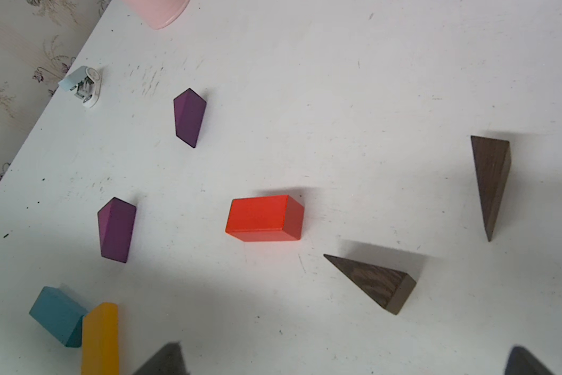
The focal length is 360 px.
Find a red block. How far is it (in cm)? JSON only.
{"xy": [262, 218], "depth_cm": 30.0}
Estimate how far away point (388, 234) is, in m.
0.280
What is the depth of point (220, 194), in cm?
37.4
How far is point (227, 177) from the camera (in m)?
0.380
